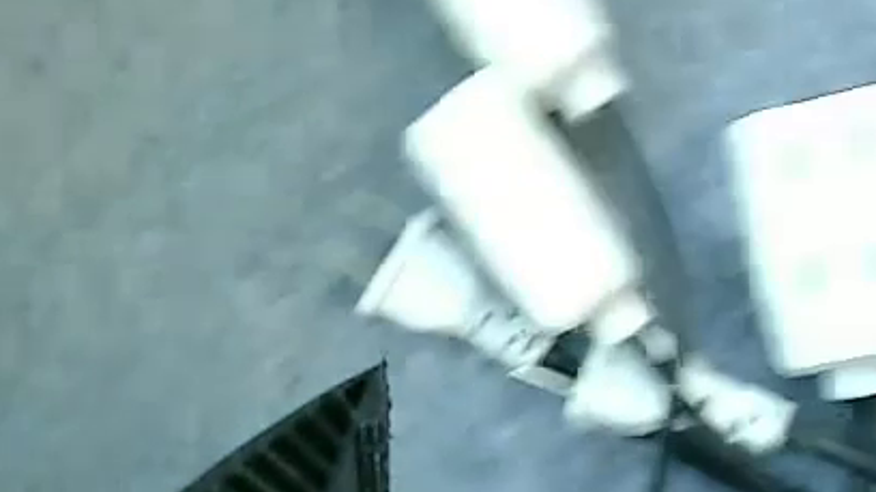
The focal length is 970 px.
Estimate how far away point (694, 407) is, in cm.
18.8
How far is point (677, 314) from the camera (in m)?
0.203
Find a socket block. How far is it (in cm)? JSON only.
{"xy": [838, 233], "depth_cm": 17.5}
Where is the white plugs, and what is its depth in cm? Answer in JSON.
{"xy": [516, 200], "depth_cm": 17.9}
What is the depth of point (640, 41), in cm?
20.1
